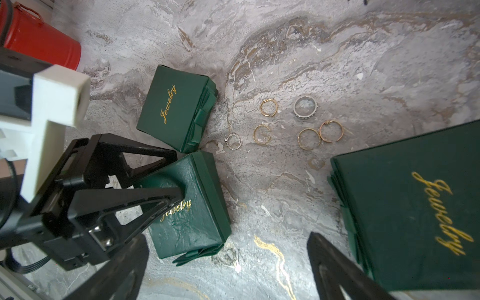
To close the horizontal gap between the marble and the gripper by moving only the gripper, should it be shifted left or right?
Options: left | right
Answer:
right
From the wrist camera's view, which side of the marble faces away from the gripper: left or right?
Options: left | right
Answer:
right
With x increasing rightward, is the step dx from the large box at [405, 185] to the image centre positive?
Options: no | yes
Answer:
no
